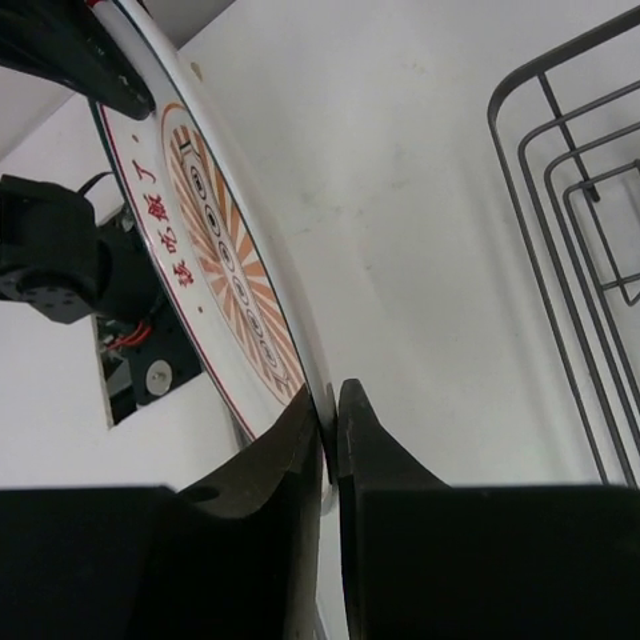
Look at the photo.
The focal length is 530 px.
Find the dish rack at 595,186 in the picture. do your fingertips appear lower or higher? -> lower
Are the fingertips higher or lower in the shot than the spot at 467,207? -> lower
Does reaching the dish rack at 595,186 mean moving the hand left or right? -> right
